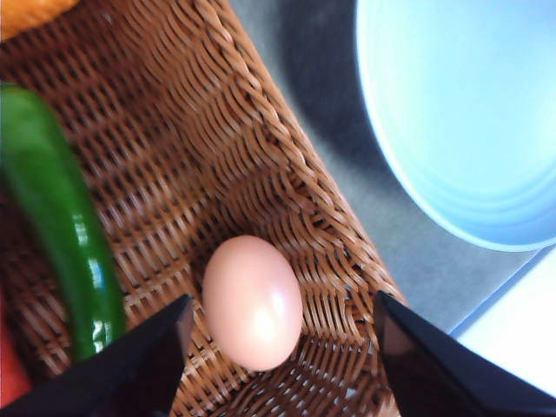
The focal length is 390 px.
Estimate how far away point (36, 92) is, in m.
0.177
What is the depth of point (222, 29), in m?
0.164
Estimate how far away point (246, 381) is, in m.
0.204
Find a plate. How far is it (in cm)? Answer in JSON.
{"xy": [458, 74], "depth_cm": 28.1}
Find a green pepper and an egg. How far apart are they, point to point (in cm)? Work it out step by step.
Green pepper: at (41, 175), depth ≈ 15.4 cm
Egg: at (252, 293), depth ≈ 17.1 cm
Difference in the image plane ≈ 9.4 cm
Depth difference = 17.1 - 15.4 = 1.7 cm
Straight-line distance = sqrt(difference in the image plane^2 + depth difference^2) = sqrt(9.4^2 + 1.7^2) = 9.6 cm
